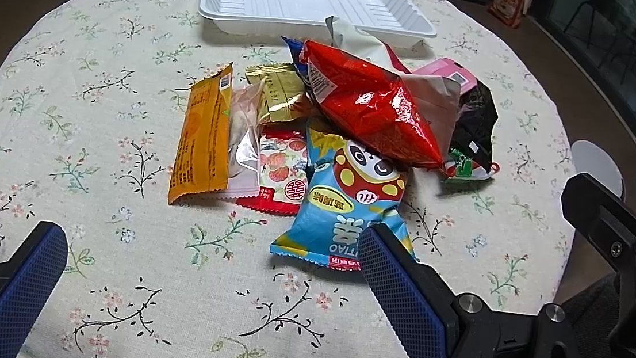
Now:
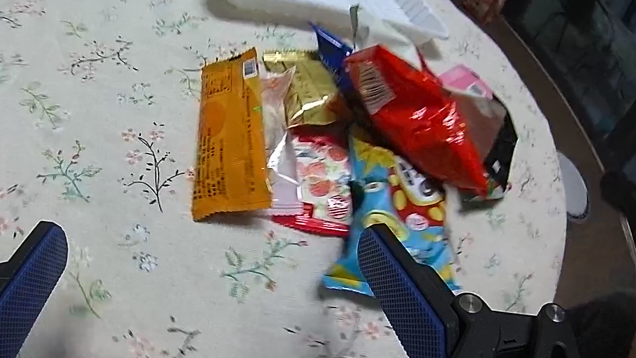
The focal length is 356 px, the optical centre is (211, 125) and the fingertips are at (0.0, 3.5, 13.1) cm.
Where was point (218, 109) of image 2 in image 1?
[196, 117]
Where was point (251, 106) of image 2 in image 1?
[221, 111]
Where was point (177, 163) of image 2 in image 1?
[161, 161]
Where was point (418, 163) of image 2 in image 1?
[371, 145]
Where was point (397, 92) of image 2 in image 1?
[335, 80]
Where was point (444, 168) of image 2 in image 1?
[396, 147]
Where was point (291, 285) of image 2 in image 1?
[246, 255]
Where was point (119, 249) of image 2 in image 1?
[106, 226]
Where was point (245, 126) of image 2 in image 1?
[213, 127]
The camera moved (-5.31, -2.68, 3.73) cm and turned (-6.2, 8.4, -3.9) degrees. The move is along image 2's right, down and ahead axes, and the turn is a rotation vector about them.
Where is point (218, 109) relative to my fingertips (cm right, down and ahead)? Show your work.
In image 1: (196, 117)
Lens distortion: small
Without the rotation = (196, 117) rotated by (6.2, -8.4, 3.9) degrees = (145, 75)
Shift in x = 145 - 218 = -73 px
Pixels from centre = 145 - 211 = -66 px
Depth = (focal length * move right - pixels from centre * move ahead) / shift = (356 * (-5.31) - (-66) * 3.73) / (-73) = (-1890.36 - (-246.18)) / (-73) = -1644.18 / (-73) = 22.5 cm
Right of the camera = (x - centre x) * depth / focal length = (218 - 211) * 22.5 / 356 = 0.4 cm
Down from the camera = (y - centre y) * depth / focal length = (109 - 125) * 22.5 / 356 = -1.0 cm
Offset = (right, down, depth) - fingertips = (0.4, -1.0, 22.5) - (0.0, 3.5, 13.1) = (0.4, -4.5, 9.4) cm
Would the fingertips close on that exact spot? no
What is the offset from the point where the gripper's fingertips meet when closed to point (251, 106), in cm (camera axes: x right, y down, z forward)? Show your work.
In image 1: (221, 111)
Lens distortion: small
Without the rotation = (221, 111) rotated by (6.2, -8.4, 3.9) degrees = (171, 71)
Shift in x = 171 - 251 = -80 px
Pixels from centre = 171 - 211 = -40 px
Depth = (focal length * move right - pixels from centre * move ahead) / shift = (356 * (-5.31) - (-40) * 3.73) / (-80) = (-1890.36 - (-149.2)) / (-80) = -1741.16 / (-80) = 21.8 cm
Right of the camera = (x - centre x) * depth / focal length = (251 - 211) * 21.8 / 356 = 2.4 cm
Down from the camera = (y - centre y) * depth / focal length = (106 - 125) * 21.8 / 356 = -1.2 cm
Offset = (right, down, depth) - fingertips = (2.4, -1.2, 21.8) - (0.0, 3.5, 13.1) = (2.4, -4.7, 8.7) cm
Would the fingertips close on that exact spot? no
